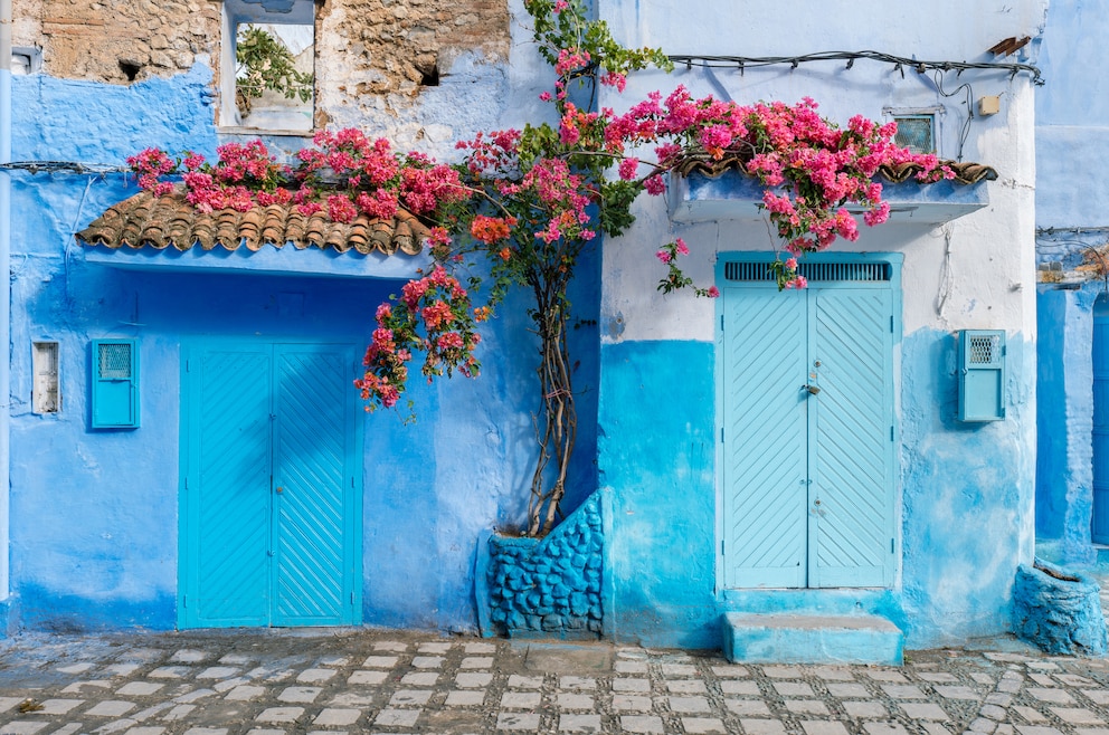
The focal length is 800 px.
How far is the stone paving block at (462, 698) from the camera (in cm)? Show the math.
Opposite edges: (446, 698), (484, 698)
Real span ≈ 24.0 cm
Span in the image = 484 − 446 = 38 px
Distance from the camera = focal length × real span / span in the image = 800 × 24.0 / 38 = 505.3 cm
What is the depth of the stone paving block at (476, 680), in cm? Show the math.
Opposite edges: (455, 679), (492, 679)
Real span ≈ 24.7 cm
Span in the image = 492 − 455 = 37 px
Distance from the camera = focal length × real span / span in the image = 800 × 24.7 / 37 = 534.1 cm
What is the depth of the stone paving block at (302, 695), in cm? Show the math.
Opposite edges: (280, 693), (318, 694)
Real span ≈ 24.0 cm
Span in the image = √((318 − 280)² + (694 − 693)²) = 38 px
Distance from the camera = focal length × real span / span in the image = 800 × 24.0 / 38 = 505.3 cm
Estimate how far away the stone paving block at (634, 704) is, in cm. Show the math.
Opposite edges: (612, 702), (652, 704)
Real span ≈ 25.1 cm
Span in the image = √((652 − 612)² + (704 − 702)²) = 40 px
Distance from the camera = focal length × real span / span in the image = 800 × 25.1 / 40 = 502.0 cm
